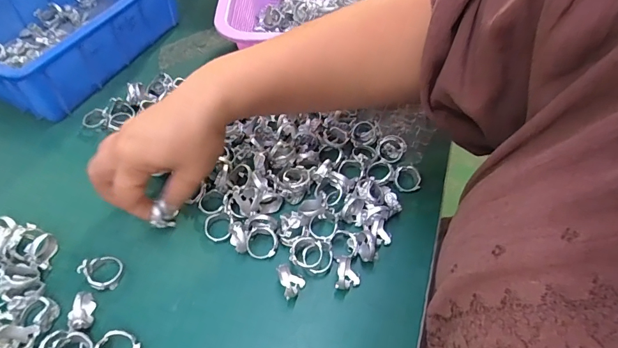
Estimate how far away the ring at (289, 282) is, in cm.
29.7
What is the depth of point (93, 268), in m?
0.288
